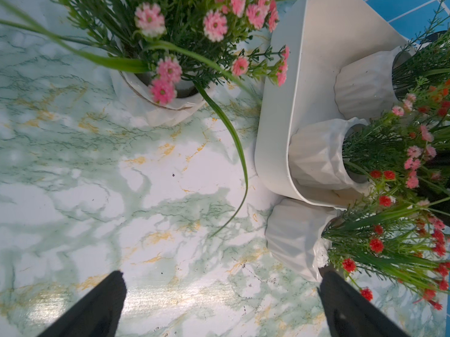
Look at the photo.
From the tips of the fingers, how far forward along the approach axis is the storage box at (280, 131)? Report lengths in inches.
5.9 inches.
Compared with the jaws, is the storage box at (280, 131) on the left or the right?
Right.
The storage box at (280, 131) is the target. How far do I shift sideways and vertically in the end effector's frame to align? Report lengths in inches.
2.6 inches right and 0.8 inches up.
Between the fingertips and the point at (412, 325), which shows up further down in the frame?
The point at (412, 325).
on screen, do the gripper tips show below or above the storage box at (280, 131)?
Below.
